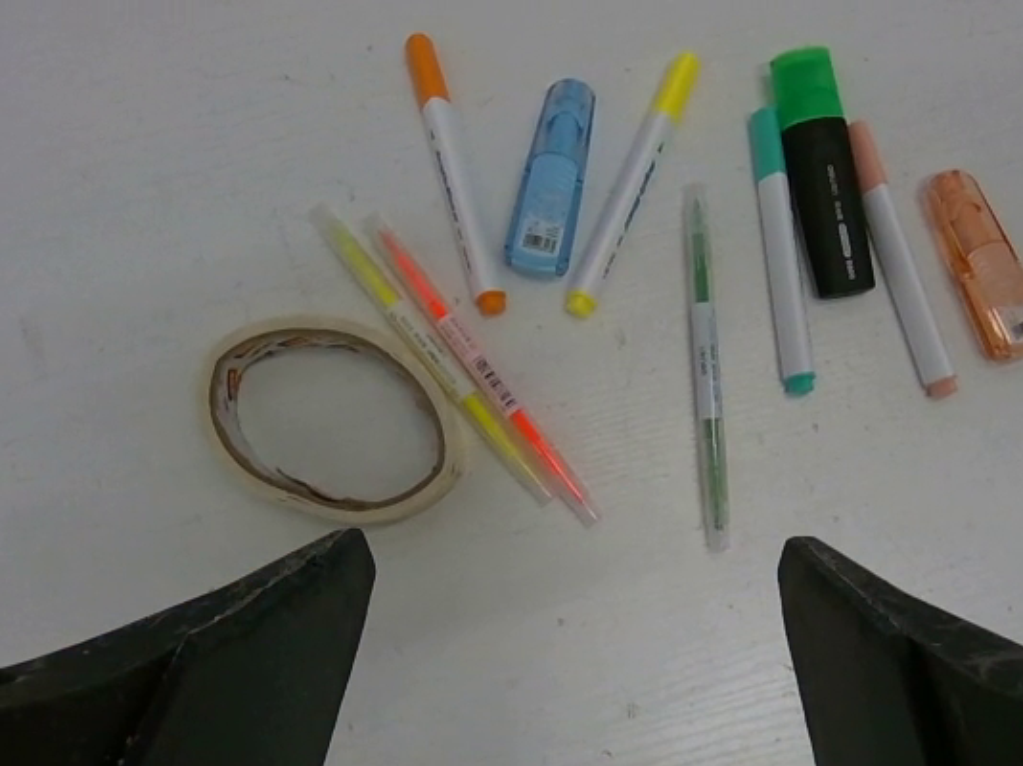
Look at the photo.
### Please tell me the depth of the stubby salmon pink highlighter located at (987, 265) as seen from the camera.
About 312 mm.

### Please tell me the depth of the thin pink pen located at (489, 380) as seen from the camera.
About 301 mm.

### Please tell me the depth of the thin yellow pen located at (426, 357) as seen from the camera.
About 301 mm.

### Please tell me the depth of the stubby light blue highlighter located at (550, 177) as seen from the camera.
About 306 mm.

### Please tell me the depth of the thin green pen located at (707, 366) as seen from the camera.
About 307 mm.

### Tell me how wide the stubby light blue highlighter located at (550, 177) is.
About 25 mm.

